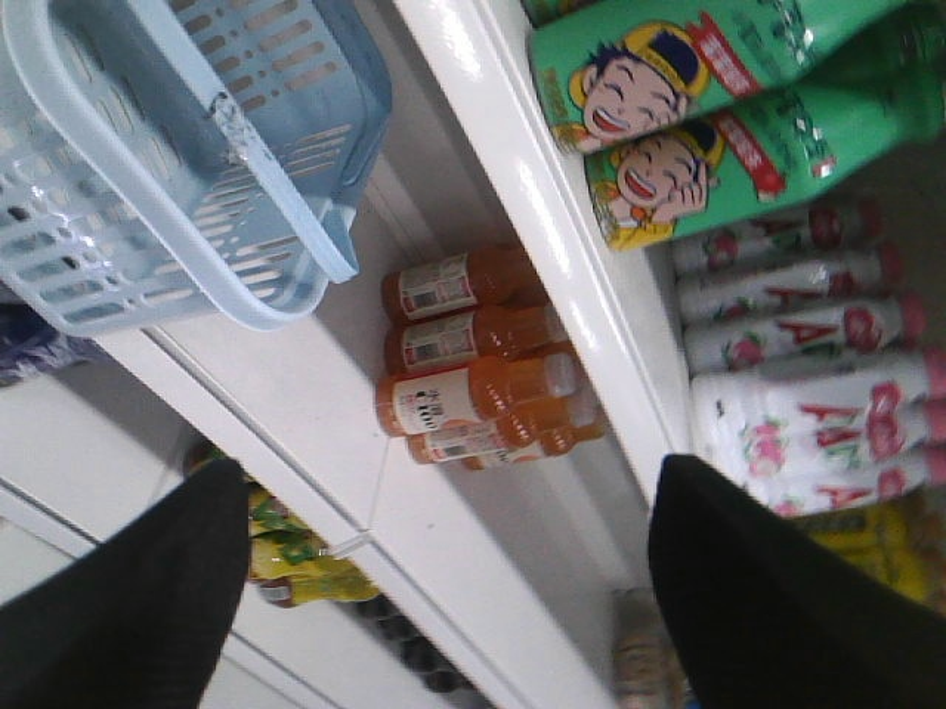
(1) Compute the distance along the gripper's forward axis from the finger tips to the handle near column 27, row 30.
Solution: In the gripper's forward direction, the gap from the tips to the handle near column 27, row 30 measures 20.9cm.
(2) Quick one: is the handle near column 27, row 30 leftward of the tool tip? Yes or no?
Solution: Yes.
